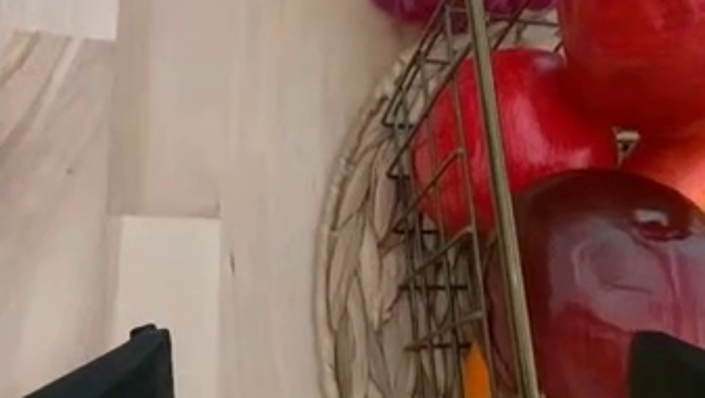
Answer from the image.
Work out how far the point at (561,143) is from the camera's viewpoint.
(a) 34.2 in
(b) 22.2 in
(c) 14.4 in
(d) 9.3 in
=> d
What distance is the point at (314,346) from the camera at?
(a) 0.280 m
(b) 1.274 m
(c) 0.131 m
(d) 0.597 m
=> a
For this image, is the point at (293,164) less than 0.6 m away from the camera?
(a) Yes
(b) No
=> a
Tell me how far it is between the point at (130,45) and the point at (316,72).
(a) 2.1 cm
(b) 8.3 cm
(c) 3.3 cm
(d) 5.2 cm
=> b
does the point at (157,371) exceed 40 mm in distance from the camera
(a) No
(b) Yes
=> b
